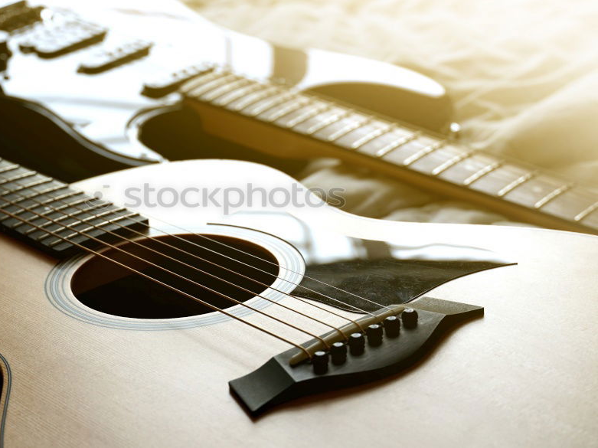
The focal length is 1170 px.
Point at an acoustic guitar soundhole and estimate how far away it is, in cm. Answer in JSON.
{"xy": [175, 274], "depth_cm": 56.0}
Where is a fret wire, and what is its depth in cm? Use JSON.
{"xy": [75, 231], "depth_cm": 60.1}
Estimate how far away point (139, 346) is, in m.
0.51
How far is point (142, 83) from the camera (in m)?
0.81
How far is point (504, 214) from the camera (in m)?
0.64
